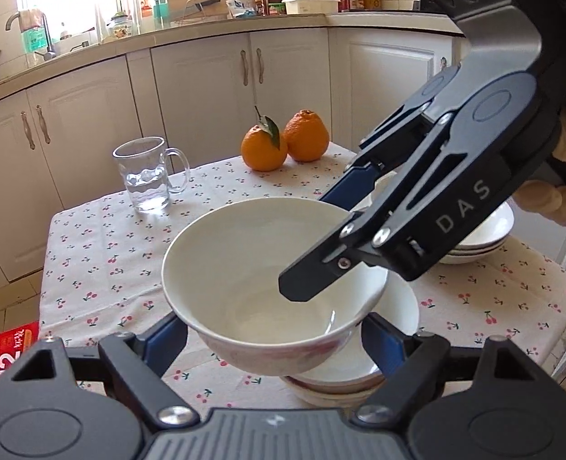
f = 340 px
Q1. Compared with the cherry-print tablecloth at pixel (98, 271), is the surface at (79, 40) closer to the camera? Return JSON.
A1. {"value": false}

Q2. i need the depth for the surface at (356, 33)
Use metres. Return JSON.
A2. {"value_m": 1.155}

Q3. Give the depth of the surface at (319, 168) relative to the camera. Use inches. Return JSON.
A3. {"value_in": 22.8}

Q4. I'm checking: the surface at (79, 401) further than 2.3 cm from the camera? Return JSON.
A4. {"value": true}

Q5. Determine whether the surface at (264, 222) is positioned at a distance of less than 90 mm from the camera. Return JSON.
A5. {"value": false}

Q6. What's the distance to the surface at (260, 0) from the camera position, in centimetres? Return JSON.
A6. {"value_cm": 144.0}

